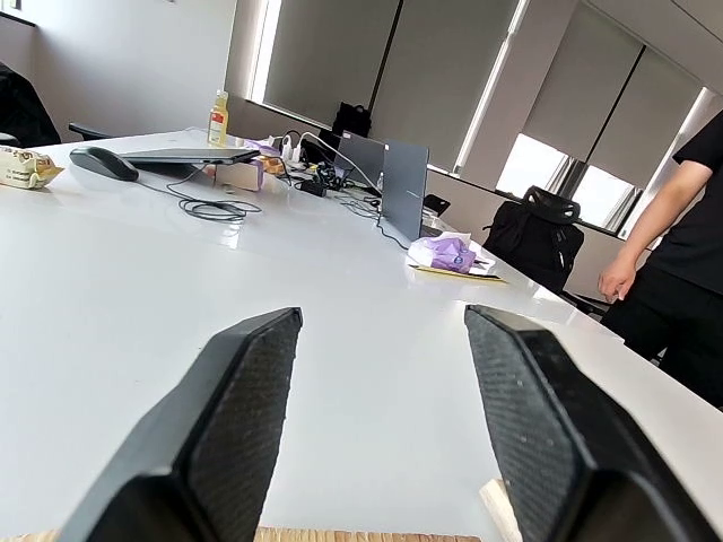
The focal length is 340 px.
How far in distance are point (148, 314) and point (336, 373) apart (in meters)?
0.165

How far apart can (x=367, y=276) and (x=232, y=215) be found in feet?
0.885

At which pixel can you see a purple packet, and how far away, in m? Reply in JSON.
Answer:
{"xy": [449, 253], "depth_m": 0.733}

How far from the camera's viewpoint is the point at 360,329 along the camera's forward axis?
1.266 feet

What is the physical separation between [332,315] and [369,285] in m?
0.143

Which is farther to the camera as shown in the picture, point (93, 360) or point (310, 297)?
point (310, 297)

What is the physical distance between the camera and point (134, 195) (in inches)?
21.35

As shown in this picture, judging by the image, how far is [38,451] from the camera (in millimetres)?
165

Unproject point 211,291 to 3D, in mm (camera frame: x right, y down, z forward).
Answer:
(-168, -2, 354)

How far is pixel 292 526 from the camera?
0.570 feet

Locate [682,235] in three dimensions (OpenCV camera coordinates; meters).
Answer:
(0.873, -0.165, 0.967)

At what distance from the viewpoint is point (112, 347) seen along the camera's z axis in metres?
0.242

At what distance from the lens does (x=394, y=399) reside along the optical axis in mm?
293

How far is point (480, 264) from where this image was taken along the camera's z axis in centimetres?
92.8

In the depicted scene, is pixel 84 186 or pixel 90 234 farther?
pixel 84 186

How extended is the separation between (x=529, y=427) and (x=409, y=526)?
16.9 cm

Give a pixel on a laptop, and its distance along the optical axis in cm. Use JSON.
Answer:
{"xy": [392, 180], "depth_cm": 102.0}

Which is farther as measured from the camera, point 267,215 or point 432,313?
point 267,215

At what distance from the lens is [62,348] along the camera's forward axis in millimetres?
226
